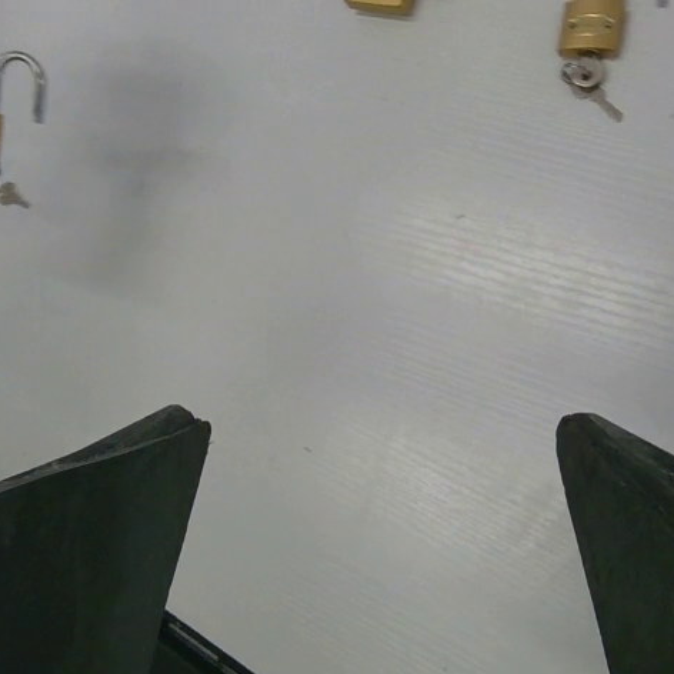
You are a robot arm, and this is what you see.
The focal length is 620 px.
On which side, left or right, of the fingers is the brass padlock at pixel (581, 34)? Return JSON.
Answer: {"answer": "right"}
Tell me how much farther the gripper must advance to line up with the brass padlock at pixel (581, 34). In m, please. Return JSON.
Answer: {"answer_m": 0.235}
